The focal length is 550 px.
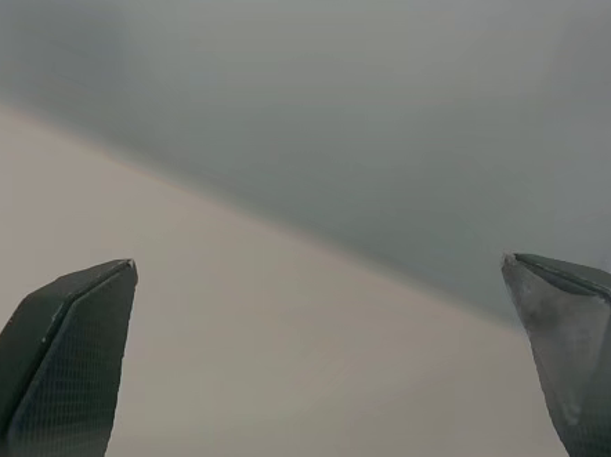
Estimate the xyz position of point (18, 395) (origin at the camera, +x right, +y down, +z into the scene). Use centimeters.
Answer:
(-3.3, 1.9, 6.0)

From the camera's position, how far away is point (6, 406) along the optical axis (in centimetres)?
5.8

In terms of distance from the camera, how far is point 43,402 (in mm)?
63

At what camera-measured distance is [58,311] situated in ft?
0.234

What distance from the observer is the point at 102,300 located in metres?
0.083

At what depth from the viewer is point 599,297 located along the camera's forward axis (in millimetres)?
78

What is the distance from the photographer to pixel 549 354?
89 mm

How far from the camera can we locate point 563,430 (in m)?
0.086

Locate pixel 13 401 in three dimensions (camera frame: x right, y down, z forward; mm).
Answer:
(-33, 20, 59)

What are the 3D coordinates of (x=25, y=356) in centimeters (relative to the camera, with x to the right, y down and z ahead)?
(-3.4, 1.6, 6.4)

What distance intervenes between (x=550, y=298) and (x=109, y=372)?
2.79 inches

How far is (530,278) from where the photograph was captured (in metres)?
0.095

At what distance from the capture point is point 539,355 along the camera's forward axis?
0.305ft
